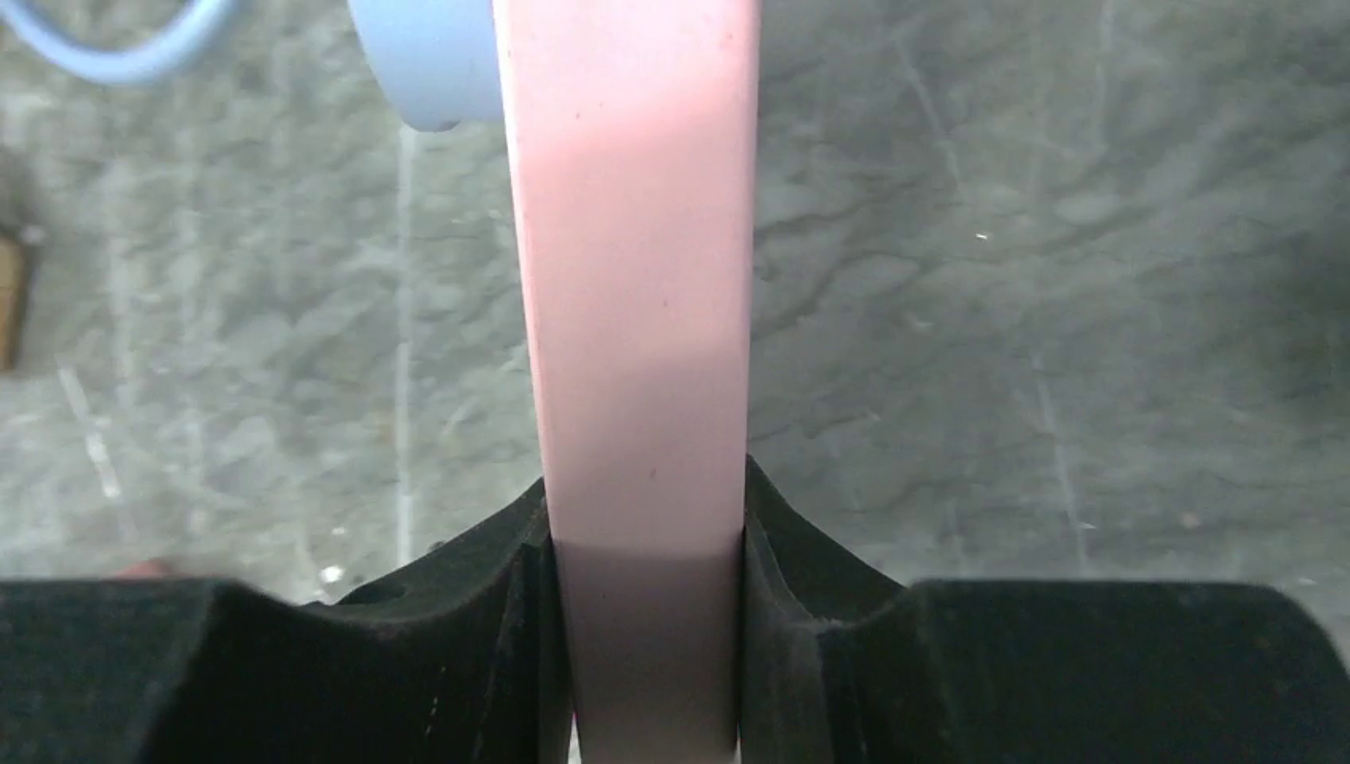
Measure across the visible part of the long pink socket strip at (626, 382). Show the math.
Real span ≈ 2.7 cm
Edge pixels: (534, 382), (747, 382)
Span in the image = 747 - 534 = 213 px
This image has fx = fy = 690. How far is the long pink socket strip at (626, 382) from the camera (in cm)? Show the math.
Depth = focal length × real span / span in the image = 690 × 2.7 / 213 = 8.7 cm
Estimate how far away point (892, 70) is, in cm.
13.1
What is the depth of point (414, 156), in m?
0.167
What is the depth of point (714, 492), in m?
0.093
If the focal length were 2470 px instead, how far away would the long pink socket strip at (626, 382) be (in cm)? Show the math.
Depth = focal length × real span / span in the image = 2470 × 2.7 / 213 = 31.3 cm
